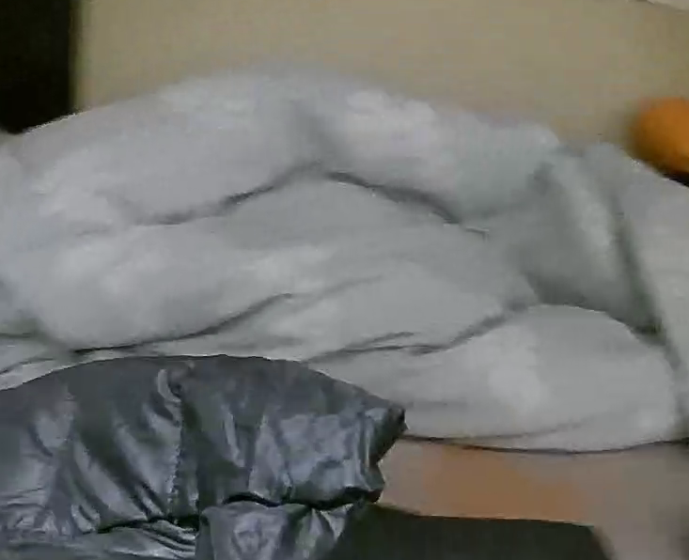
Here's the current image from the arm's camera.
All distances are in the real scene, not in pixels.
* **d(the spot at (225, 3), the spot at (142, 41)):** 17.0 cm
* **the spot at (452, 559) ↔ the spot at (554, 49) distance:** 93.0 cm
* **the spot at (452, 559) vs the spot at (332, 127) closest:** The spot at (452, 559)
